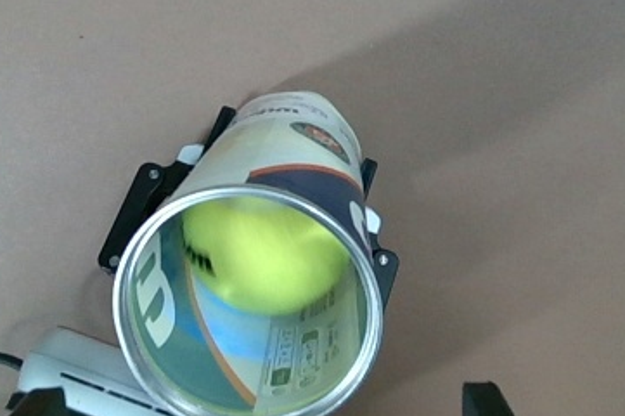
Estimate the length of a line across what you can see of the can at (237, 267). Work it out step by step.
True size ≈ 7.5 cm
Opposite edges: (115, 284), (368, 249)
Size in the image = √((368 − 115)² + (284 − 249)²) = 255 px
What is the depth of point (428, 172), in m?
0.386
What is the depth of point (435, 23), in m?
0.367
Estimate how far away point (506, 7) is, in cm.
36.4
